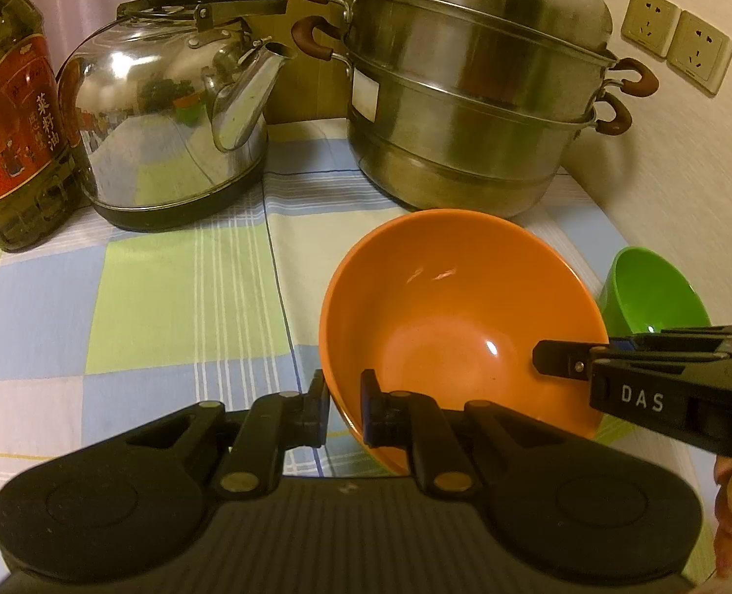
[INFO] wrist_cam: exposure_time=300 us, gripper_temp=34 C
Determine whether the orange bowl located at [460, 332] is positioned farther from the camera than the separate green bowl located at [651, 293]. Write 1 for yes and 0 for no. 0
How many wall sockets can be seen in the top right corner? There are two wall sockets.
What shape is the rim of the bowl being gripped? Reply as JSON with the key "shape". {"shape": "round"}
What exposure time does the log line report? The log line reports an exposure time of 300 us.
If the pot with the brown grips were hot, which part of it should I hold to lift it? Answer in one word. Handles
What is the distance between the camera and the spot at pixel [62, 116]? 0.225 m
Work out which of the spot at pixel [97, 428] and the steel kettle located at [171, 126] is closer to the camera. the spot at pixel [97, 428]
How far apart are the orange bowl located at [460, 332] and the steel kettle located at [171, 126] in real space, point to point? 0.280 m
